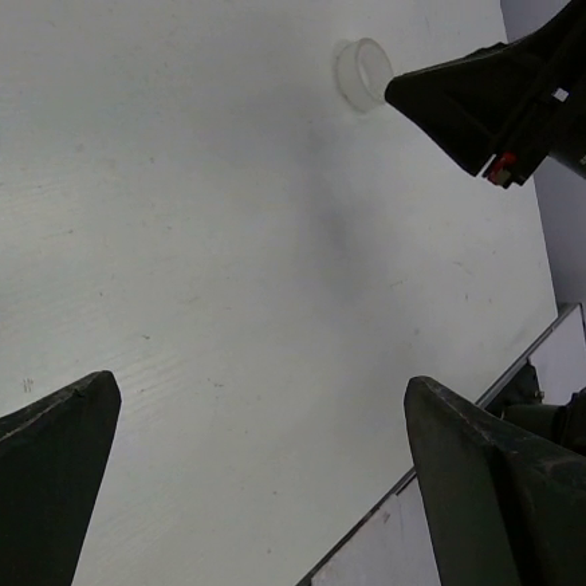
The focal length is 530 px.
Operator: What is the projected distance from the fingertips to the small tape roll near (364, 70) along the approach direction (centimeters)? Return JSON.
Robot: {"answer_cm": 35.3}
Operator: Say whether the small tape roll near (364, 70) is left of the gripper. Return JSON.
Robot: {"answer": false}
